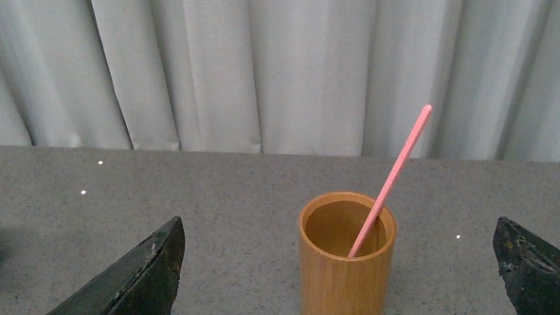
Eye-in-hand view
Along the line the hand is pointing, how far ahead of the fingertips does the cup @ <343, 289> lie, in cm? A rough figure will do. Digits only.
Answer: 13
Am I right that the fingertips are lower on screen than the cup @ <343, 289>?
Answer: no
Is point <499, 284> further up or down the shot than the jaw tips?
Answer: down
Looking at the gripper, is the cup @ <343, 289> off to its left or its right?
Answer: right
